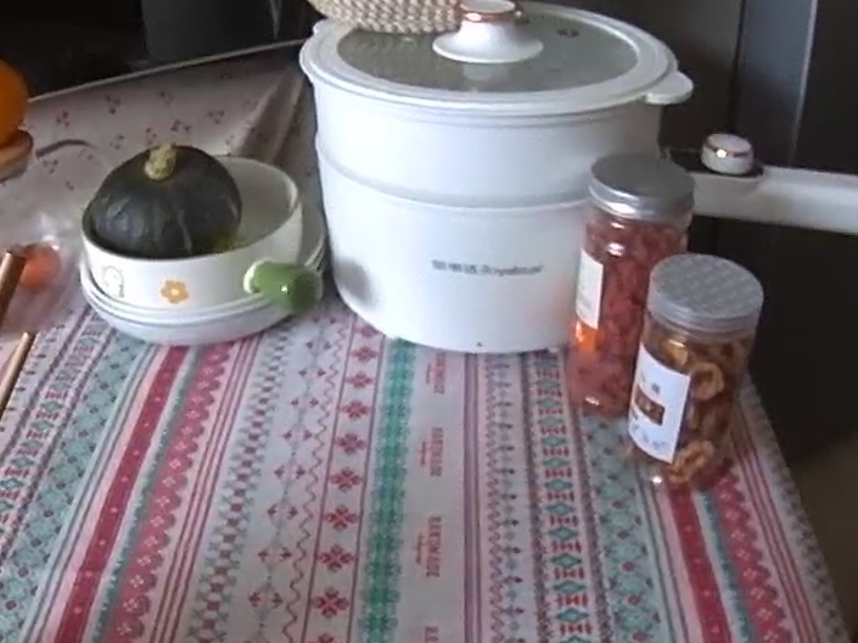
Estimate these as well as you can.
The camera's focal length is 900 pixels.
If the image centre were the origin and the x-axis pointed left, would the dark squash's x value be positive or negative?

Positive

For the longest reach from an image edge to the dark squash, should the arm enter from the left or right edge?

Right

